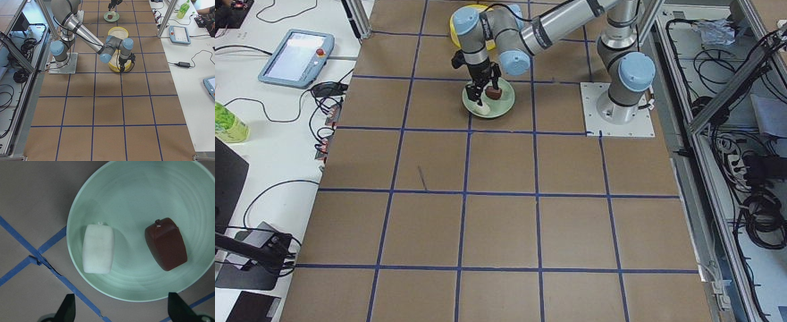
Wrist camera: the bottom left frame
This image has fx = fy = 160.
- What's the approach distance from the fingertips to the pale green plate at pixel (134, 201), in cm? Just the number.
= 5.0
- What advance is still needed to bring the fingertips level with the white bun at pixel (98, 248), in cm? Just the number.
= 2.4
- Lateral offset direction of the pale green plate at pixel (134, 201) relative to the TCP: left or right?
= right
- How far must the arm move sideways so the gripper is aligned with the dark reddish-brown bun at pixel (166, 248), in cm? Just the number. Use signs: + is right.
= 5.4
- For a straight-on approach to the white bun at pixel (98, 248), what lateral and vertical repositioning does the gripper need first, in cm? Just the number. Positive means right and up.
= -2.4, 4.7
